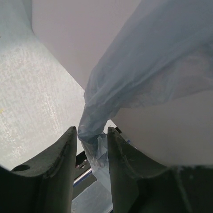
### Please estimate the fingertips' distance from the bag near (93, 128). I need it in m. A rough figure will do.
0.02

